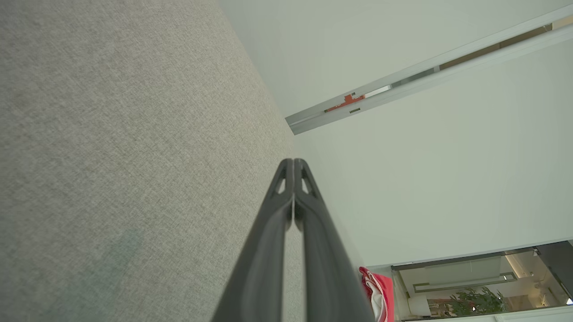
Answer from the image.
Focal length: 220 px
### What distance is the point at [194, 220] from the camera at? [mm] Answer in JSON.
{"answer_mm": 182}

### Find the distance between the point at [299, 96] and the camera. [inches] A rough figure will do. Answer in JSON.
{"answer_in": 29}

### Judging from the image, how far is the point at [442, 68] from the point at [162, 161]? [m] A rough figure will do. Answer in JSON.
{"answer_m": 0.74}

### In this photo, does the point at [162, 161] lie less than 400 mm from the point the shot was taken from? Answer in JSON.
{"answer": true}

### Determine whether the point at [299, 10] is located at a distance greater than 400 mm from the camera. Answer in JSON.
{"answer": true}

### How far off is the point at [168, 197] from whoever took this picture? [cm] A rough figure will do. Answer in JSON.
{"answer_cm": 17}

